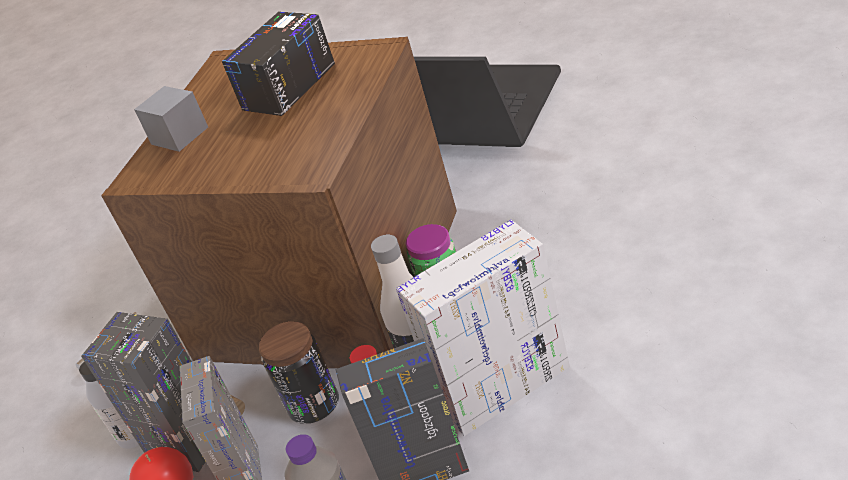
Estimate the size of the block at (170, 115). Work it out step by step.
Physical size ~ 7.7 cm
Endpoints: (158, 91), (185, 145)
Size in the image = sqrt((185 - 158)**2 + (145 - 91)**2) = 60 px
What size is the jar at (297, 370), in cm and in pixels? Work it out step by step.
Physical size ~ 13.0 cm
Endpoints: (277, 325), (320, 419)
Size in the image = sqrt((320 - 277)**2 + (419 - 325)**2) = 103 px
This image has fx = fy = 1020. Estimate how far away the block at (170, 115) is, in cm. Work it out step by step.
Depth = focal length * physical size / size in the image = 1020 * 7.7 / 60 = 130.9 cm
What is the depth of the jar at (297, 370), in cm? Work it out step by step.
Depth = focal length * physical size / size in the image = 1020 * 13.0 / 103 = 128.7 cm
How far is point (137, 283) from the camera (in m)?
1.575
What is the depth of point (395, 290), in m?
1.150
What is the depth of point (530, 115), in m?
1.646
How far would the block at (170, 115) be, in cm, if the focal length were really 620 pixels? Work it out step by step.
Depth = focal length * physical size / size in the image = 620 * 7.7 / 60 = 79.6 cm
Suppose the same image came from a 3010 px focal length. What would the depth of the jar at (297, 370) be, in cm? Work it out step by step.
Depth = focal length * physical size / size in the image = 3010 * 13.0 / 103 = 379.9 cm
